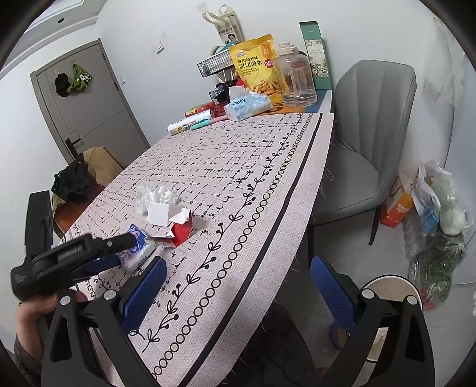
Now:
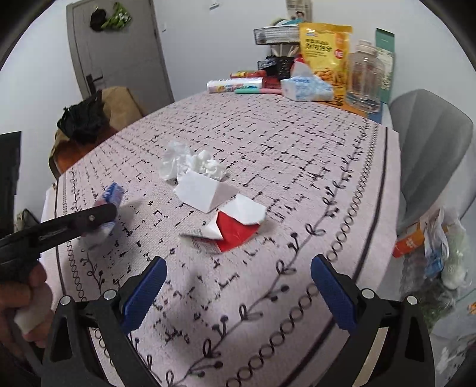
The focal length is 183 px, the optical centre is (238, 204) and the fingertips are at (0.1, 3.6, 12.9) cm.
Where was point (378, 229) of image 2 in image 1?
[293, 201]
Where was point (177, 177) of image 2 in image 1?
[147, 209]
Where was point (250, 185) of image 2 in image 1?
[194, 201]
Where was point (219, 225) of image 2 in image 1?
[173, 231]
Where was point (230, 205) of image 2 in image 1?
[177, 216]
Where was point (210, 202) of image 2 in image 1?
[167, 219]
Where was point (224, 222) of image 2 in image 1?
[177, 228]
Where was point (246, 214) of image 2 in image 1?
[184, 218]
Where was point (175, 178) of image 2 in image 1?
[146, 210]
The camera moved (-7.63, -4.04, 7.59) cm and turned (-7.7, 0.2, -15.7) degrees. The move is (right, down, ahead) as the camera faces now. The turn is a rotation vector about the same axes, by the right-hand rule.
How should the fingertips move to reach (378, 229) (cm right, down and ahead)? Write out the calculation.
Same point in image 1: (293, 201)
Lens distortion: too large to triangulate
Depth ≈ 14.9 cm
Right of the camera ≈ 14.8 cm
Down from the camera ≈ 2.6 cm
Offset = (right, down, depth) − fingertips = (14.8, 2.6, 14.9) − (0.1, 3.6, 12.9) = (14.7, -1.0, 2.0) cm
Between the fingers? no
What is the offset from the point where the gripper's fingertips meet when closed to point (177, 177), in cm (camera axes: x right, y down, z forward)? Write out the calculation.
Same point in image 1: (147, 209)
Lens distortion: too large to triangulate
Depth ≈ 21.0 cm
Right of the camera ≈ -7.2 cm
Down from the camera ≈ -3.2 cm
Offset = (right, down, depth) − fingertips = (-7.2, -3.2, 21.0) − (0.1, 3.6, 12.9) = (-7.3, -6.8, 8.1) cm
Between the fingers? no
